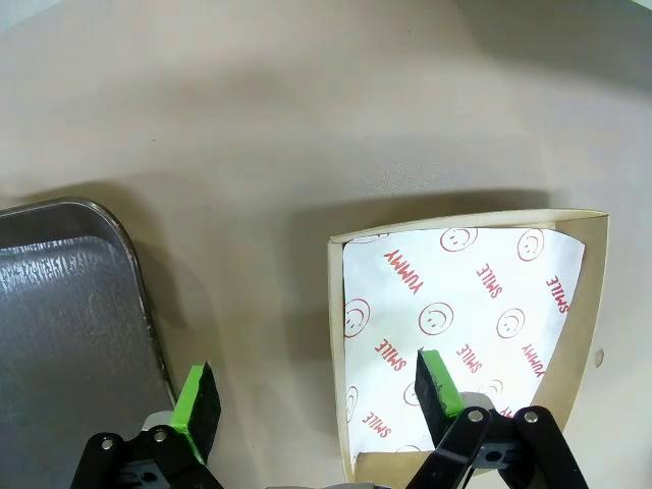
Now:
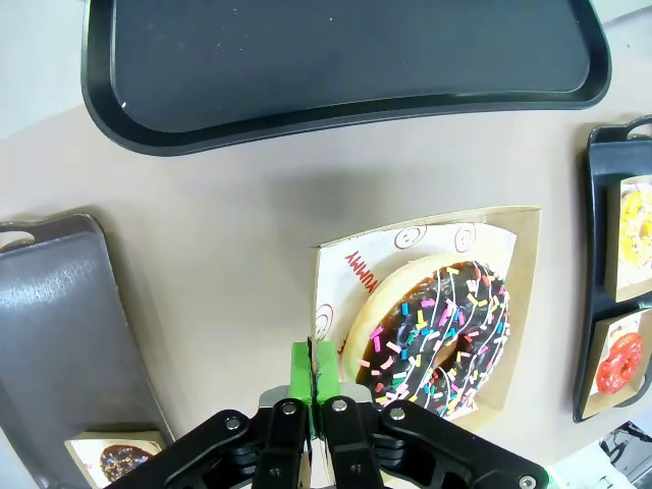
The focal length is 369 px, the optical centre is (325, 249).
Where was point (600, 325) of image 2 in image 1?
out of view
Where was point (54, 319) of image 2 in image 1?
[36, 383]
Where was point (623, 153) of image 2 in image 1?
out of view
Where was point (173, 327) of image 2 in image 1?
[265, 420]
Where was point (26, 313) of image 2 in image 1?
out of view
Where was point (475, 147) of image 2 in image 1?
out of view
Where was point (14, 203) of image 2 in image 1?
out of view
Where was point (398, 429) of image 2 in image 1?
on the gripper
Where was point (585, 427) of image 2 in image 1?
out of view
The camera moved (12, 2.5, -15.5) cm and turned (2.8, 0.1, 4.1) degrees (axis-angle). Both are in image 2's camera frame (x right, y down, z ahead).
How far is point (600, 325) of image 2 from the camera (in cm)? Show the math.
In image 1: out of view, so can't triangulate
Depth by eye: about 35.1 cm
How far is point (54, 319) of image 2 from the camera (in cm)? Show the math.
In image 1: (36, 383)
Lens distortion: too large to triangulate
Depth by eye: about 30.9 cm
